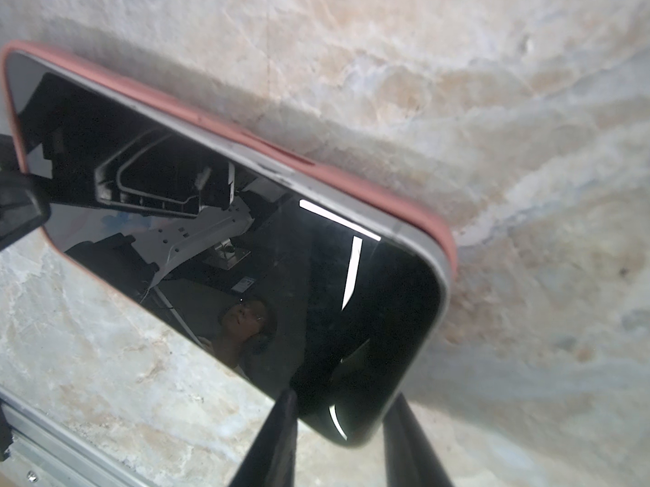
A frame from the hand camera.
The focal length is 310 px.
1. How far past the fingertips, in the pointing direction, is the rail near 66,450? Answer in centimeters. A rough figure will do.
roughly 7cm
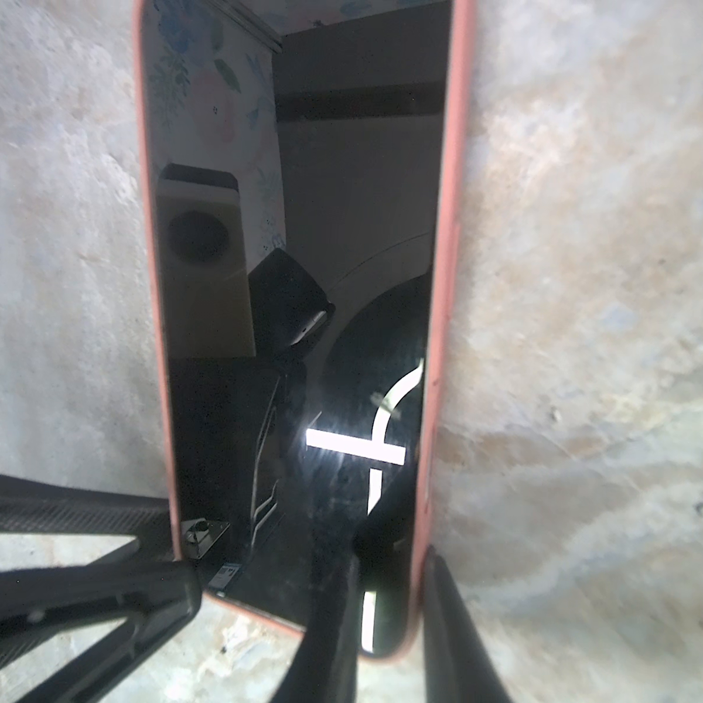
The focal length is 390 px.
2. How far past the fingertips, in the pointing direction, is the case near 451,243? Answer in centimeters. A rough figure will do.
roughly 2cm
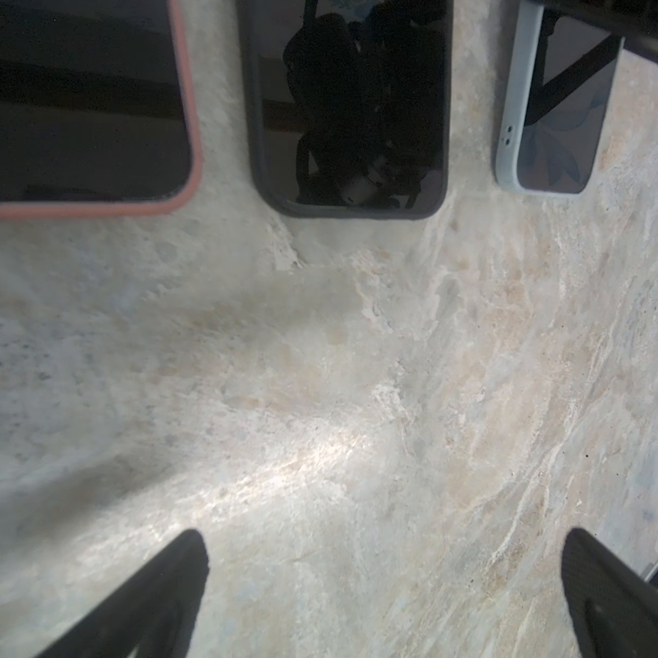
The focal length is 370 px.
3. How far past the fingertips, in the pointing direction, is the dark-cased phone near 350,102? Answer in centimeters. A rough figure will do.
roughly 7cm
